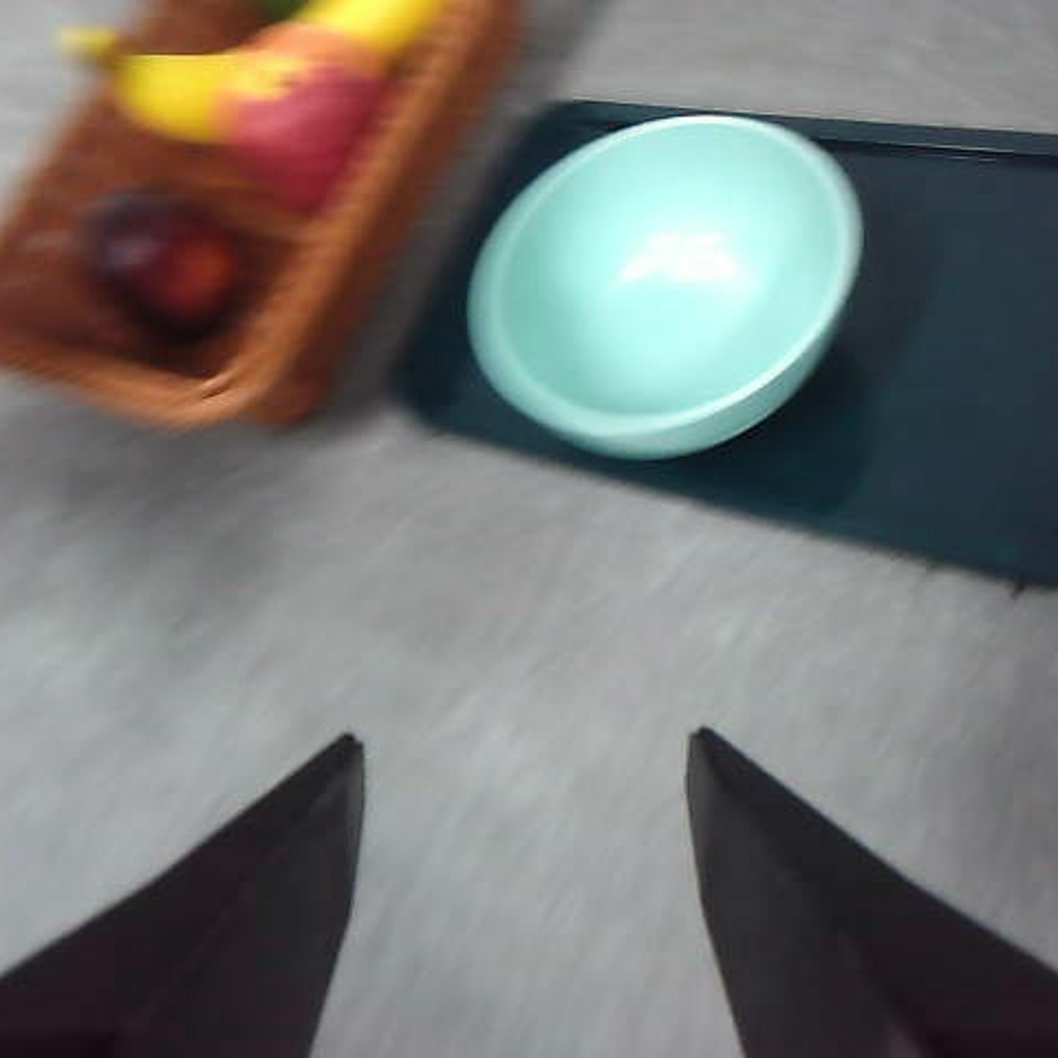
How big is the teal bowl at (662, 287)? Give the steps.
Actual span ≈ 12.6 cm
Opposite edges: (580, 446), (743, 120)
Span in pixels = sqrt((743 - 580)^2 + (446 - 120)^2) = 364 px
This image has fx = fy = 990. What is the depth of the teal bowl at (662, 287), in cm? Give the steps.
Distance = focal length * actual span / span in pixels = 990 * 12.6 / 364 = 34.3 cm
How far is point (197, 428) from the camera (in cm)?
44.1
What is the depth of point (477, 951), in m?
0.308
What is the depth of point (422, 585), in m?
0.369
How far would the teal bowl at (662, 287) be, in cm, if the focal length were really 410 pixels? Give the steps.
Distance = focal length * actual span / span in pixels = 410 * 12.6 / 364 = 14.2 cm
